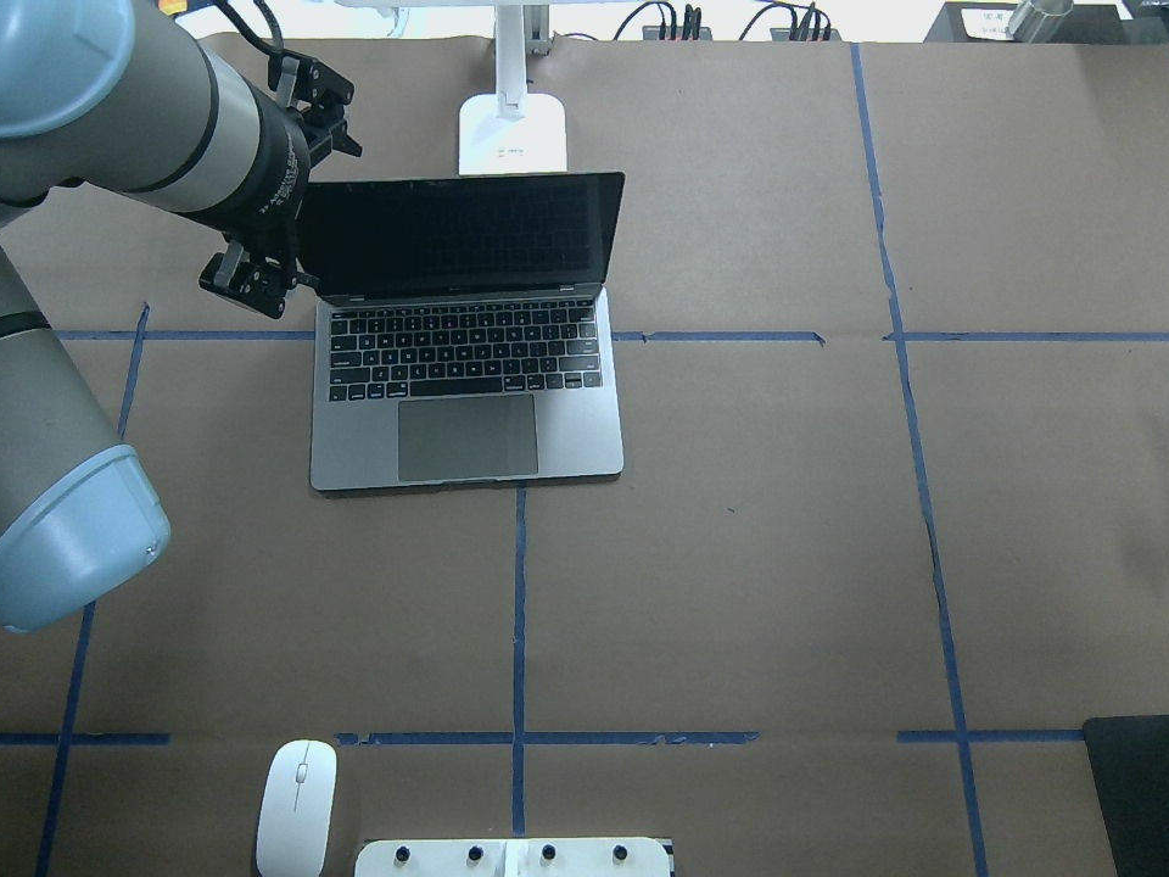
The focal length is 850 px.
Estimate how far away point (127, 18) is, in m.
0.30
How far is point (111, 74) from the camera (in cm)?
29.3
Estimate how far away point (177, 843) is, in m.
0.72
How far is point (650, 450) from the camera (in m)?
0.85
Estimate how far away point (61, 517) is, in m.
0.32
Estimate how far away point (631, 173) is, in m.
0.98
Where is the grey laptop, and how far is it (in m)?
(458, 328), 0.893 m
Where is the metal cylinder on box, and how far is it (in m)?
(1032, 21), 1.078 m
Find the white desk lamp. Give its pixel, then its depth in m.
(514, 129), 0.967 m
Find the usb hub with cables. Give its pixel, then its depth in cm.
(691, 16), 113.3 cm
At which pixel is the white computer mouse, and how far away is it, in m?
(296, 813), 0.710 m
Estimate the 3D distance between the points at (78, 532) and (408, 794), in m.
0.50
